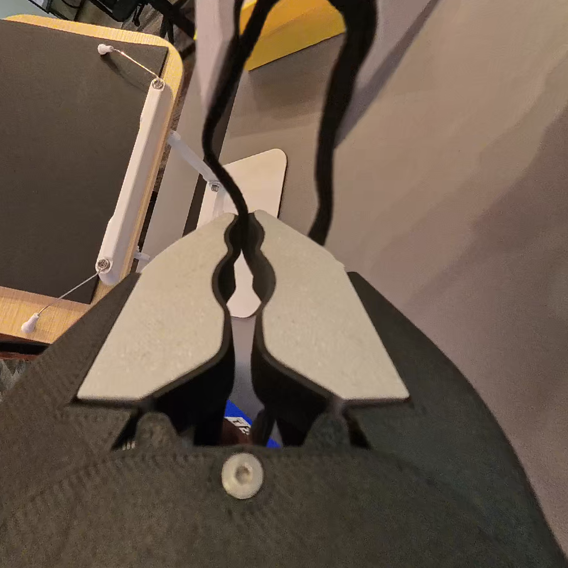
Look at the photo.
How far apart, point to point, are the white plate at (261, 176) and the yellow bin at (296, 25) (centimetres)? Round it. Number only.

20

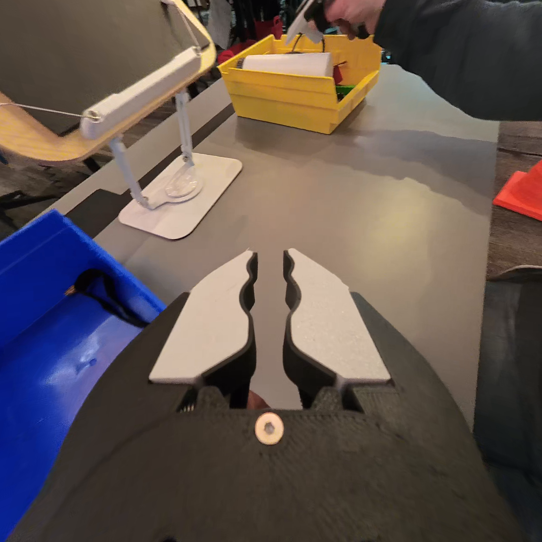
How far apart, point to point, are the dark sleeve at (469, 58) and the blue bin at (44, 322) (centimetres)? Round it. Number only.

70

